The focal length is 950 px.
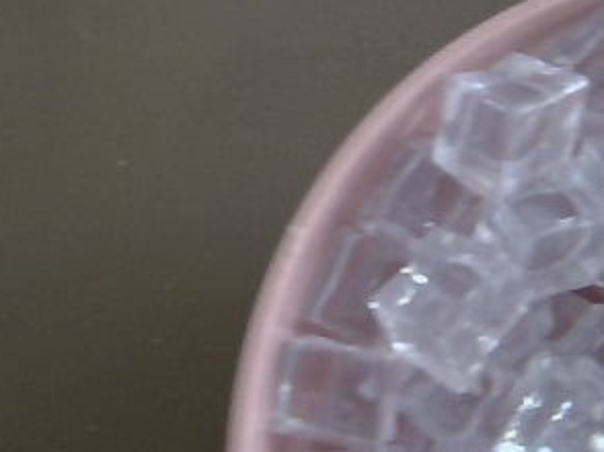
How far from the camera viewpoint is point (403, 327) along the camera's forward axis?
21.1 cm

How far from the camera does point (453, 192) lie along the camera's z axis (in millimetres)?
211

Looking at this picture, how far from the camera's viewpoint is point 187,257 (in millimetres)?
280

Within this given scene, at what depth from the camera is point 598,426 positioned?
0.227 metres

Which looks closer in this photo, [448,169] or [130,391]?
[448,169]

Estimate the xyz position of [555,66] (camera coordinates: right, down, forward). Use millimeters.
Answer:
(55, -35, 208)

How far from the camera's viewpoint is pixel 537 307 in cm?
22.7

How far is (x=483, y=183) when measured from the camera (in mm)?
205

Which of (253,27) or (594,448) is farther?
(253,27)

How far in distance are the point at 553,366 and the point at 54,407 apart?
5.39 inches

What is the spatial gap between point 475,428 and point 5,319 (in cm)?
13.7

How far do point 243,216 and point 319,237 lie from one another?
3.57 inches

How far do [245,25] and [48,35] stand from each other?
0.062m

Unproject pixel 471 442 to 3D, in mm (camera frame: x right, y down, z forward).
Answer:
(38, 49, 220)

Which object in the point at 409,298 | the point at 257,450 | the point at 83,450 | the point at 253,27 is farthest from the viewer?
the point at 253,27

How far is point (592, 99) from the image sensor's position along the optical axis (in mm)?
210

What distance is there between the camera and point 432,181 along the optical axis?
0.210 meters

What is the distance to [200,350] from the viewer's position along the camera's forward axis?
27.5cm

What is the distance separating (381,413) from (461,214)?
0.154ft

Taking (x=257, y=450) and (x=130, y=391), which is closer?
(x=257, y=450)

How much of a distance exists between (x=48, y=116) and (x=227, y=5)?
0.066 meters

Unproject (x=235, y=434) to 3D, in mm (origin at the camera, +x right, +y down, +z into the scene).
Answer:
(-13, 41, 188)

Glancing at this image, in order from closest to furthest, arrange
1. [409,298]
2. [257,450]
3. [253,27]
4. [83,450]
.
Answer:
[257,450] < [409,298] < [83,450] < [253,27]
